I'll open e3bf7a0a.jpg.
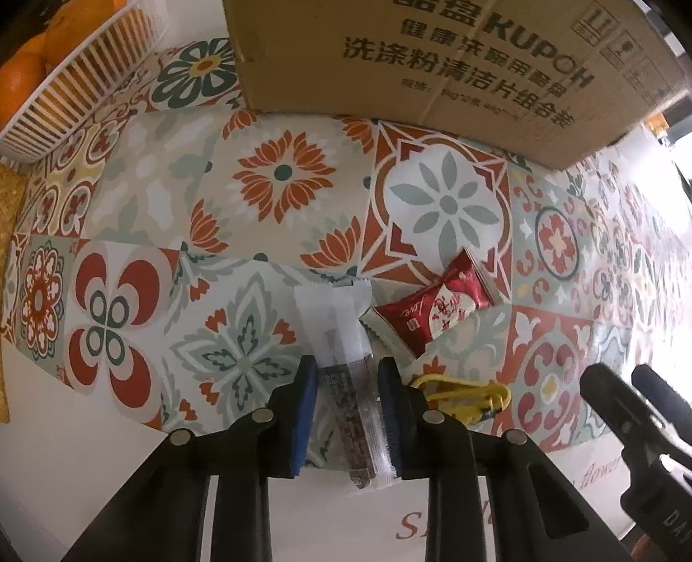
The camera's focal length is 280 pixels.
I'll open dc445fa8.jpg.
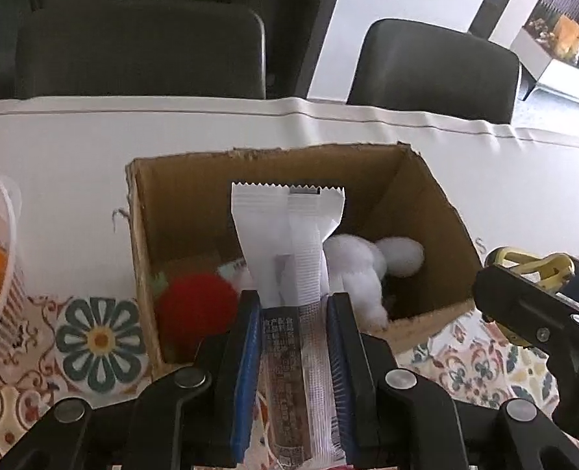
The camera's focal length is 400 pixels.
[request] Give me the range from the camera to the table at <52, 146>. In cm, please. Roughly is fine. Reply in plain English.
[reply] The depth is 43 centimetres.
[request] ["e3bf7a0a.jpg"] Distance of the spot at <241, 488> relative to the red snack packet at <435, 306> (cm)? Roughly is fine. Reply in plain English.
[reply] They're about 10 centimetres apart.
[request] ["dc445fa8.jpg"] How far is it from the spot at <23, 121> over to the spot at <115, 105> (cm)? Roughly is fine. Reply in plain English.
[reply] My estimate is 14 centimetres.
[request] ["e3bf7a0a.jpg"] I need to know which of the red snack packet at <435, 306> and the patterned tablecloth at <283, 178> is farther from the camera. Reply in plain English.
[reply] The patterned tablecloth is further.
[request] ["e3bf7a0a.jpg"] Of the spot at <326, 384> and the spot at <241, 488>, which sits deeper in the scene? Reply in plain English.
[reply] The spot at <326, 384> is deeper.
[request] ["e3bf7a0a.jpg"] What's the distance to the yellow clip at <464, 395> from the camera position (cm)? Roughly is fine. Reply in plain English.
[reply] It's about 12 centimetres away.
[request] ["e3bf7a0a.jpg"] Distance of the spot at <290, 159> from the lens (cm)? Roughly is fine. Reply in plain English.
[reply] About 14 centimetres.
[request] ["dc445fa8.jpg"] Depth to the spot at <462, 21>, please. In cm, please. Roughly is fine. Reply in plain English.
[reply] Its depth is about 134 centimetres.
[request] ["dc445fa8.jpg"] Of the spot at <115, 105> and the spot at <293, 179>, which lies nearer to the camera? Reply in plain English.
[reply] Going with the spot at <293, 179>.
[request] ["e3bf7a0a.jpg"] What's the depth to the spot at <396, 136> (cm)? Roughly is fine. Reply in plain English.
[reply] It's 15 centimetres away.
